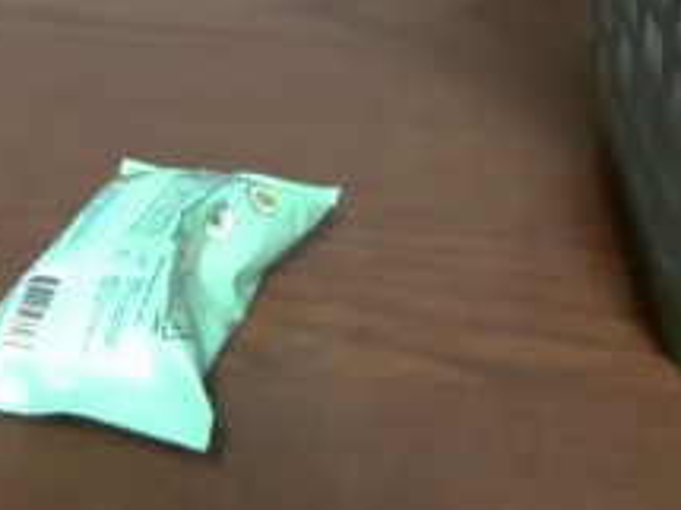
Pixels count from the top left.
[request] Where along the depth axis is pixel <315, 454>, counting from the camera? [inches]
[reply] 12.2
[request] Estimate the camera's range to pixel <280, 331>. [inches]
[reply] 13.6
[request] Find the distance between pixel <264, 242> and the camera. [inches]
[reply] 13.7
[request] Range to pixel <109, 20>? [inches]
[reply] 20.1
